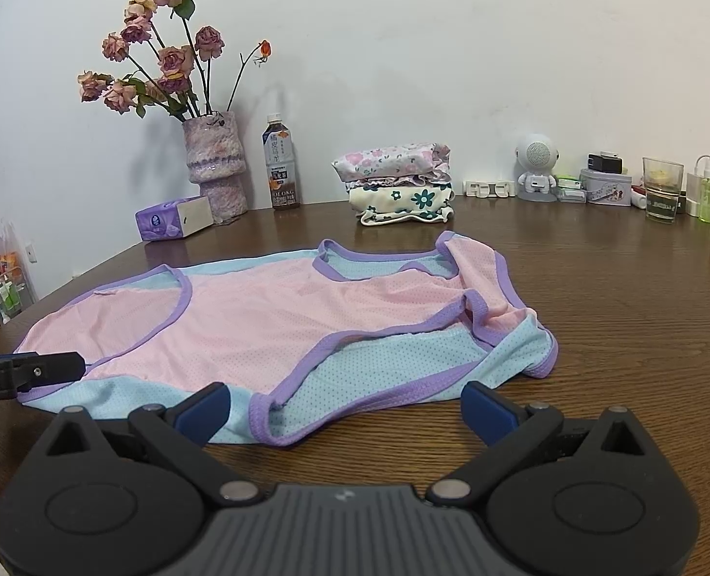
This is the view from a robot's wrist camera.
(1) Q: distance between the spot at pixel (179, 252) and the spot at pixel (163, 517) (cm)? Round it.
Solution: 58
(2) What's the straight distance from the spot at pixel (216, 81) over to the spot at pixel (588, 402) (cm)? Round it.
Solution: 94
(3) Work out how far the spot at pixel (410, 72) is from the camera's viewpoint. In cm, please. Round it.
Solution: 65
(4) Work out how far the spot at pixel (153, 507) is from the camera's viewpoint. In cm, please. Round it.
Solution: 4
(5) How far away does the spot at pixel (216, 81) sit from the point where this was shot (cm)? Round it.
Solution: 74
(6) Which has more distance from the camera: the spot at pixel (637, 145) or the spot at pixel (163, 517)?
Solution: spot at pixel (637, 145)
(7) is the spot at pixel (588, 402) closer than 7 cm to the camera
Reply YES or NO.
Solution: NO
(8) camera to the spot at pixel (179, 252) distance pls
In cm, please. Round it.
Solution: 55
